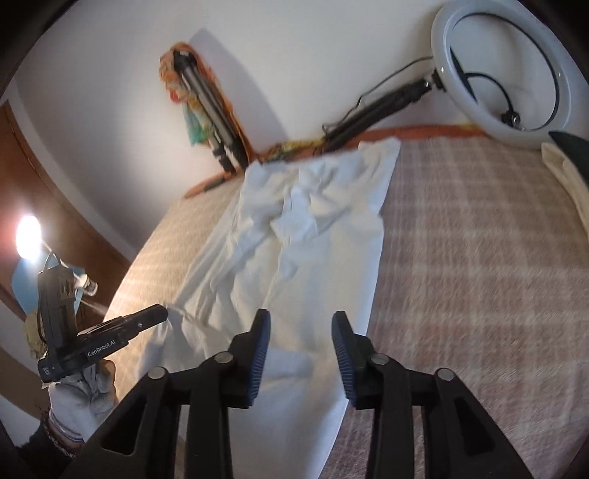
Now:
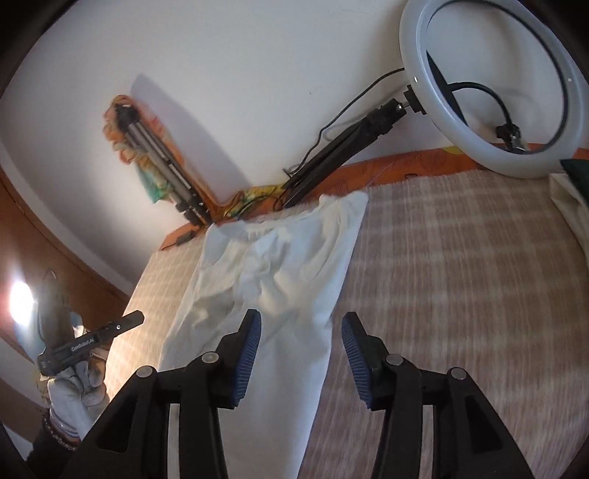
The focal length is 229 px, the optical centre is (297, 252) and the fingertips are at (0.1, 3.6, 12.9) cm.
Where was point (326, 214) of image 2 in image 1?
[367, 152]
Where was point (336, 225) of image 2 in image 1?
[377, 158]
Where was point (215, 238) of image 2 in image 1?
[258, 171]
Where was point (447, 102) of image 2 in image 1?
[463, 85]
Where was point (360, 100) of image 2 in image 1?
[395, 77]
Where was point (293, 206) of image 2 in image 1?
[333, 151]
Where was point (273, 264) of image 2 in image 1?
[321, 182]
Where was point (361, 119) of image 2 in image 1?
[395, 91]
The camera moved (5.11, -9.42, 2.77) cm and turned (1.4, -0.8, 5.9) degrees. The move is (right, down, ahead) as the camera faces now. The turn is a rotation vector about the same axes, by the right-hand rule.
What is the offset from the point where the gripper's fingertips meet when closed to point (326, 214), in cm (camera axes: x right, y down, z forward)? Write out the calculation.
In image 1: (367, 152)
Lens distortion: too large to triangulate
Depth: about 25.5 cm
Right of the camera: about 3.2 cm
Down from the camera: about -4.4 cm
Offset = (right, down, depth) - fingertips = (3.2, -4.4, 25.5) - (0.1, 3.6, 12.9) = (3.1, -8.0, 12.6) cm
Would the fingertips close on that exact spot? no
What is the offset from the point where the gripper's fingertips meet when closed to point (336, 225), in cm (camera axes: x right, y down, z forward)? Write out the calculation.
In image 1: (377, 158)
Lens distortion: too large to triangulate
Depth: about 23.4 cm
Right of the camera = (x - centre x) * depth / focal length = (336 - 297) * 23.4 / 229 = 4.0 cm
Down from the camera = (y - centre y) * depth / focal length = (225 - 252) * 23.4 / 229 = -2.8 cm
Offset = (right, down, depth) - fingertips = (4.0, -2.8, 23.4) - (0.1, 3.6, 12.9) = (3.9, -6.4, 10.5) cm
Would the fingertips close on that exact spot? no
